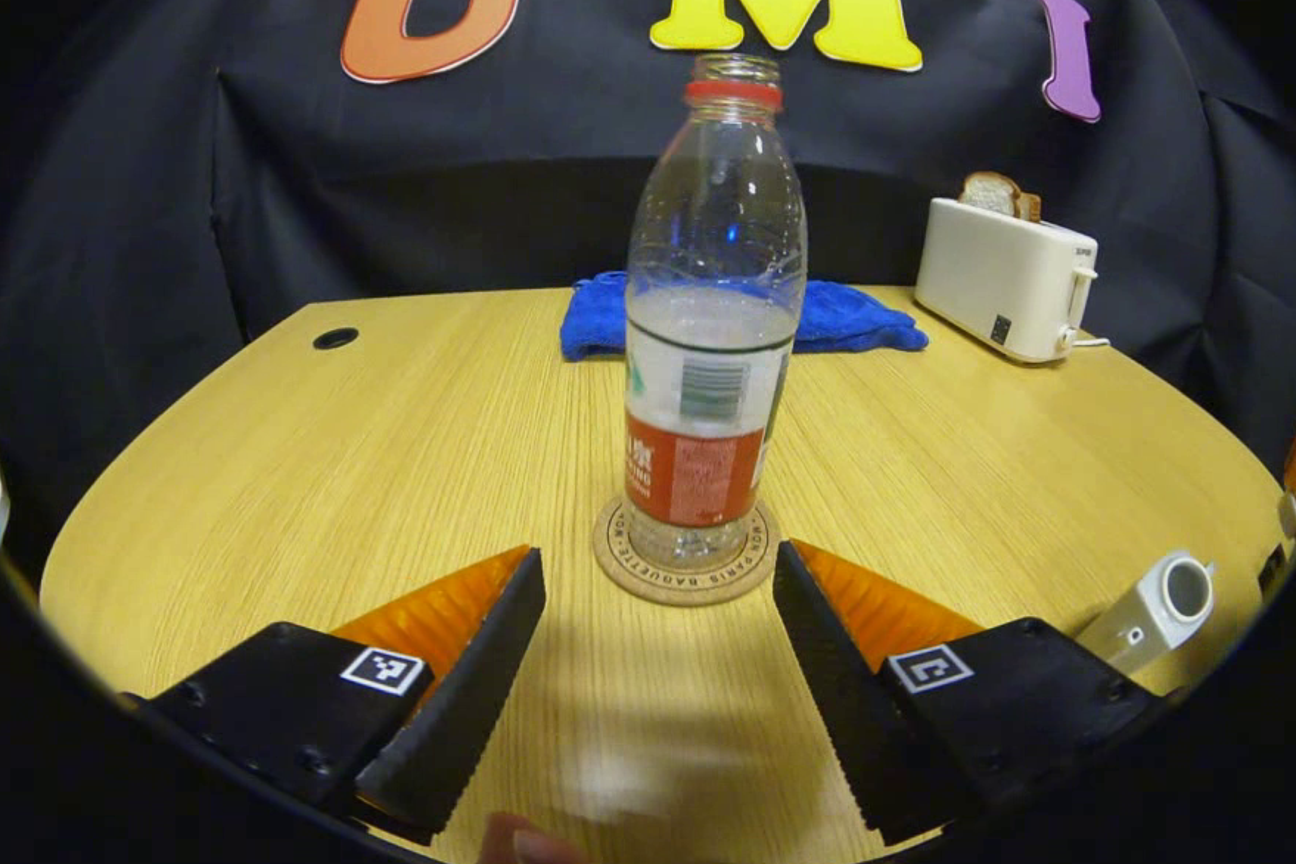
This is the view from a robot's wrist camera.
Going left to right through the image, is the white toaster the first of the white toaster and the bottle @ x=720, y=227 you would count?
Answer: no
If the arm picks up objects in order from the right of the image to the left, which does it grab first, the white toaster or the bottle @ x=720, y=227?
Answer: the white toaster
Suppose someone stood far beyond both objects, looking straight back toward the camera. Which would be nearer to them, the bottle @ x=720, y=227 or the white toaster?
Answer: the white toaster
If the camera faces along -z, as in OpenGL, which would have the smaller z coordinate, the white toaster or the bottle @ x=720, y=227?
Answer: the white toaster
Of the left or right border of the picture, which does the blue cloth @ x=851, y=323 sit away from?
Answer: left
